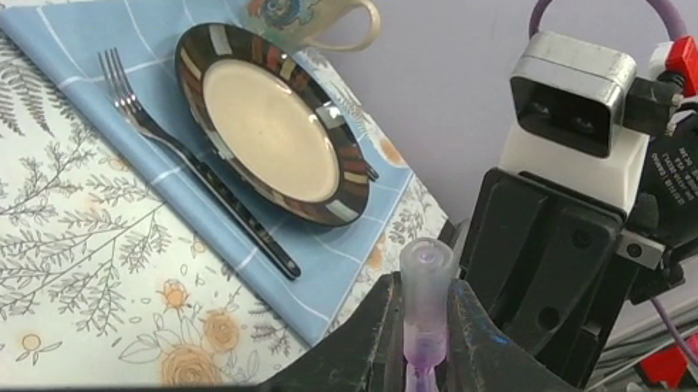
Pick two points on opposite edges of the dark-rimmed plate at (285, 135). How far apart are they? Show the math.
Real size ≈ 21.9 cm
Edges: (184, 34), (362, 212)
Size in the image = √((362 − 184)² + (212 − 34)²) = 252 px
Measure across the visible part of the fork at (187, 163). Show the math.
Real size ≈ 18.8 cm
Edges: (98, 57), (265, 256)
Size in the image = √((265 − 98)² + (256 − 57)²) = 260 px
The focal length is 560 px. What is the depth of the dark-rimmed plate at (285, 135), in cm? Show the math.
Distance = focal length × real size ÷ size in the image = 560 × 21.9 ÷ 252 = 48.7 cm
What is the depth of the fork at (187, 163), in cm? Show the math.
Distance = focal length × real size ÷ size in the image = 560 × 18.8 ÷ 260 = 40.5 cm
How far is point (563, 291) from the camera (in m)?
0.212
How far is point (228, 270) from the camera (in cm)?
40.4
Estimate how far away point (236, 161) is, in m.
0.442
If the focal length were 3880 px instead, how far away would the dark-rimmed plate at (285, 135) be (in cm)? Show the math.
Distance = focal length × real size ÷ size in the image = 3880 × 21.9 ÷ 252 = 337.2 cm
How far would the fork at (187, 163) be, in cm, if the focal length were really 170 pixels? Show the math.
Distance = focal length × real size ÷ size in the image = 170 × 18.8 ÷ 260 = 12.3 cm
